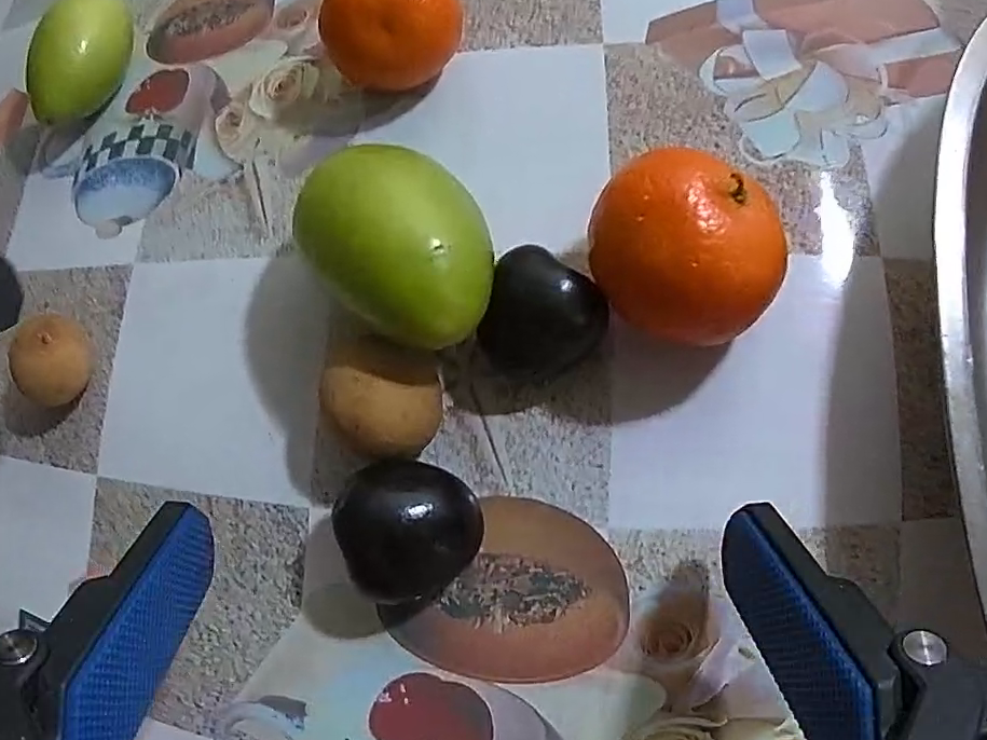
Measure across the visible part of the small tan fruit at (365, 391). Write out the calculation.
Real size ≈ 2.6 cm
Edge pixels: (321, 373), (442, 423)
Apparent size = sqrt((442 - 321)^2 + (423 - 373)^2) = 131 px
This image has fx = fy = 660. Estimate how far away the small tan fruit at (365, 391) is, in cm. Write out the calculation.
Depth = focal length * real size / apparent size = 660 * 2.6 / 131 = 13.1 cm
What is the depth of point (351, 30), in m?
0.15
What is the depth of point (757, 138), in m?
0.15
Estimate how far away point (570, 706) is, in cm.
12.0
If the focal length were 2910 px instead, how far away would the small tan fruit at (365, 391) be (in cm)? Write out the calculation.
Depth = focal length * real size / apparent size = 2910 * 2.6 / 131 = 57.8 cm
